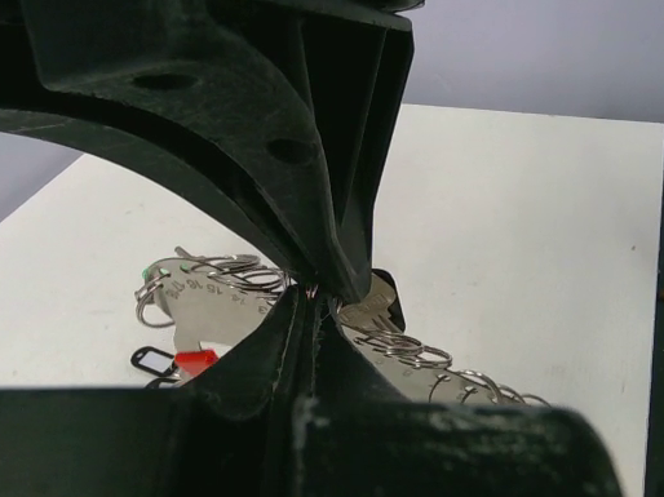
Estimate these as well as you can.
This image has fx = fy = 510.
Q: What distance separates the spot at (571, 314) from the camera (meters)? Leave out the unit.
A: 0.388
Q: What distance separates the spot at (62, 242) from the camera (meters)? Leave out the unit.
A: 0.571
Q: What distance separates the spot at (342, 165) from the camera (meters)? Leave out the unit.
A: 0.120
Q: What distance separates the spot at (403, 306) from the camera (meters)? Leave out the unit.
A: 0.421
